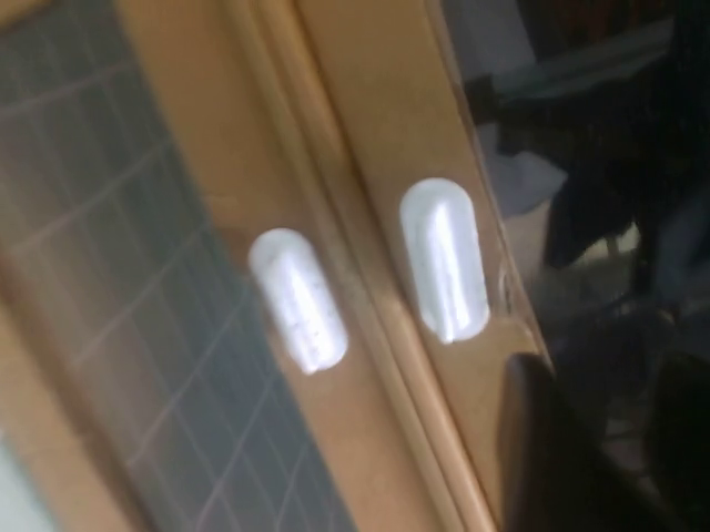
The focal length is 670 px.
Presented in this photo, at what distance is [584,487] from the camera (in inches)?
2.86

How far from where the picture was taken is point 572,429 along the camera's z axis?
0.09 m

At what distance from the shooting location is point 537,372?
105mm

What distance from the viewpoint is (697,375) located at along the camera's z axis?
0.347ft

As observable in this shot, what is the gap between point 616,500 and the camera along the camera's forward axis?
0.07m

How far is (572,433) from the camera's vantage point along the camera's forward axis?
0.281ft
